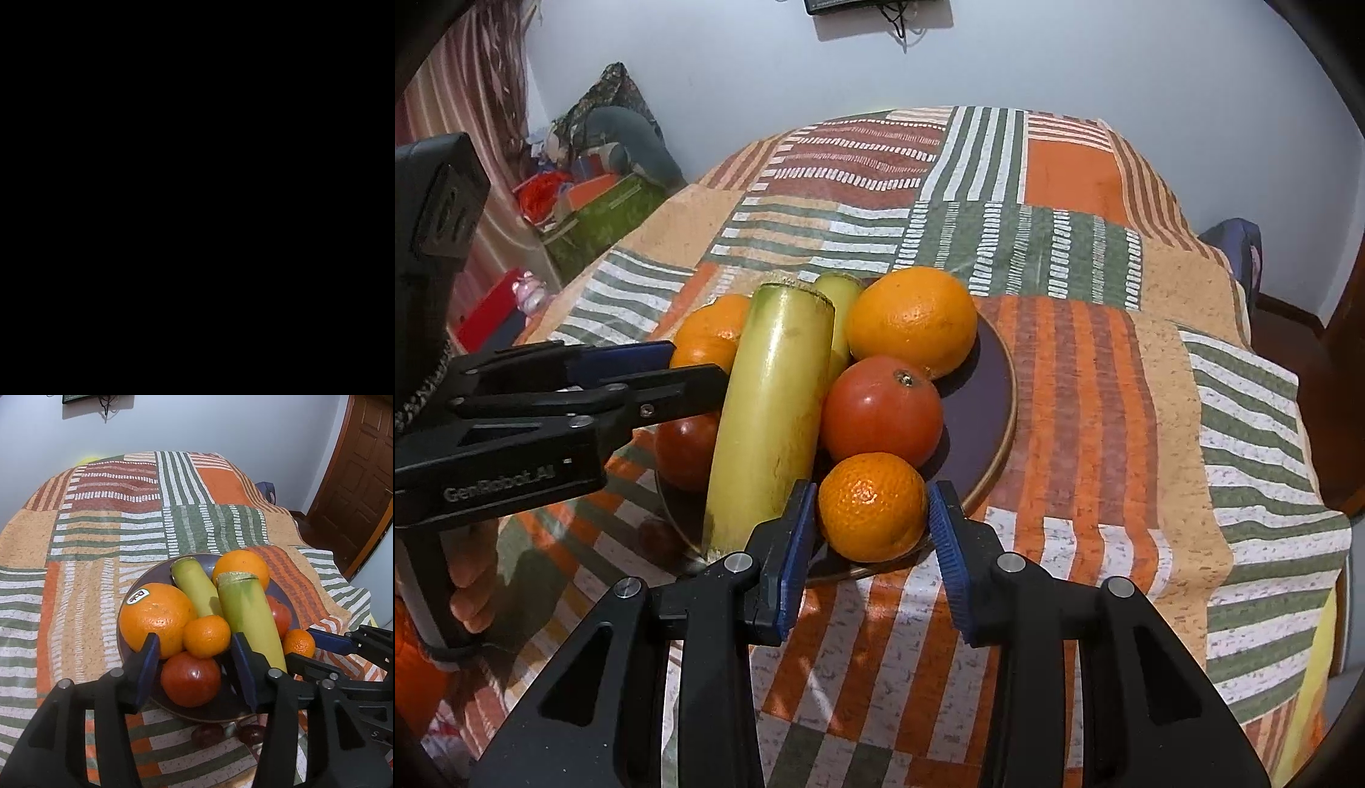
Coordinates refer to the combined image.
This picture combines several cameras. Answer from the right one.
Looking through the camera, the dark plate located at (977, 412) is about 0.160 m away.
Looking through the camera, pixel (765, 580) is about 0.073 m away.
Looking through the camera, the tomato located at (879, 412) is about 0.131 m away.
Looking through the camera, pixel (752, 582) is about 0.073 m away.
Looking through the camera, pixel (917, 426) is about 0.131 m away.
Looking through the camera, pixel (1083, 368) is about 0.176 m away.
